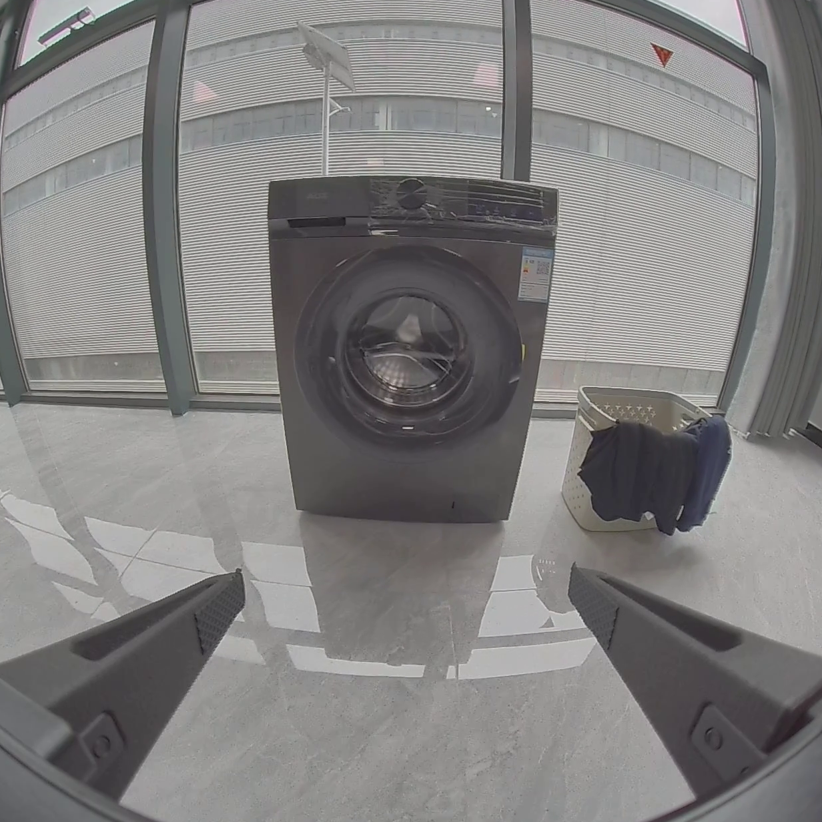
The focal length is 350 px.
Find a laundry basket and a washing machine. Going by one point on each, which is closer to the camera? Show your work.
Laundry basket: at (660, 411), depth ≈ 94.4 cm
Washing machine: at (410, 290), depth ≈ 68.3 cm
Depths: 68.3 < 94.4
Closer to the camera: washing machine
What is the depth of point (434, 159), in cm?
119.7
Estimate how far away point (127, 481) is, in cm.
101.1
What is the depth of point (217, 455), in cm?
120.3
